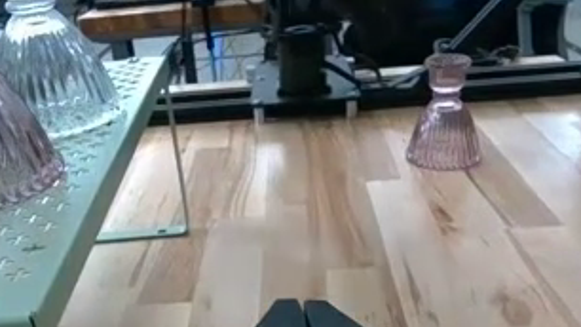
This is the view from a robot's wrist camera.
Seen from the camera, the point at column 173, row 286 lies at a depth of 16.4 in.
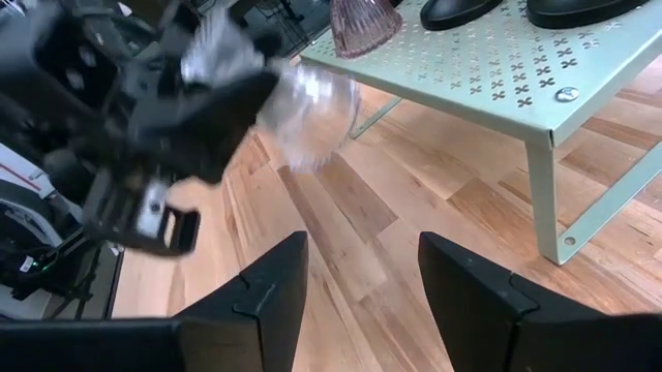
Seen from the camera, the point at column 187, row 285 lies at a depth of 17.9 in.
